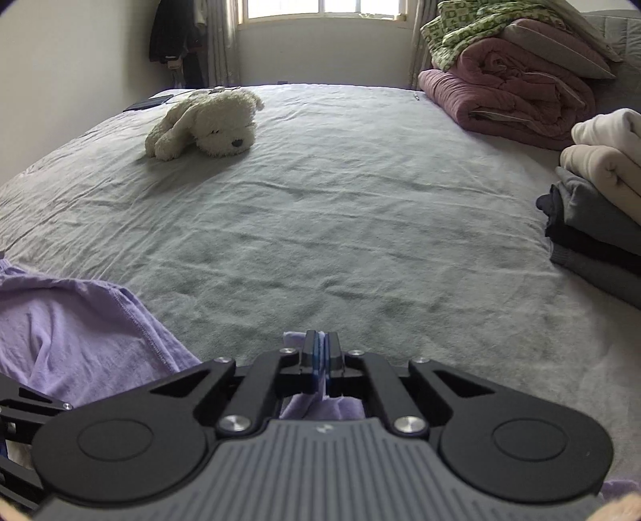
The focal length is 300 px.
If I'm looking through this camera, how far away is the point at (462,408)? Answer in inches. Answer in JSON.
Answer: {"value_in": 2.3}
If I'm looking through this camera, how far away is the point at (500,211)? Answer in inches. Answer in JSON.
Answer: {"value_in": 14.1}
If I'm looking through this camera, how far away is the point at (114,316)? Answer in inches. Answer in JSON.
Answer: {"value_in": 8.3}
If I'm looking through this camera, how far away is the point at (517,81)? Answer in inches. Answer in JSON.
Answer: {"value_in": 23.2}
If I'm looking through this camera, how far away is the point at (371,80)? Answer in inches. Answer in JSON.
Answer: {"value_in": 79.1}
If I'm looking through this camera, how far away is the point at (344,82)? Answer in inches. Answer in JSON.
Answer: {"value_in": 81.5}
